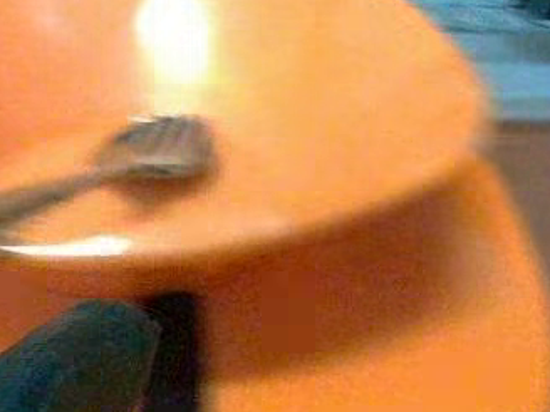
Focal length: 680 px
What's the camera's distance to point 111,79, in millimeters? 254 millimetres
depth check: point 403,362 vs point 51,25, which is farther point 51,25
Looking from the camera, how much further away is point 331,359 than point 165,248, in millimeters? 48 millimetres
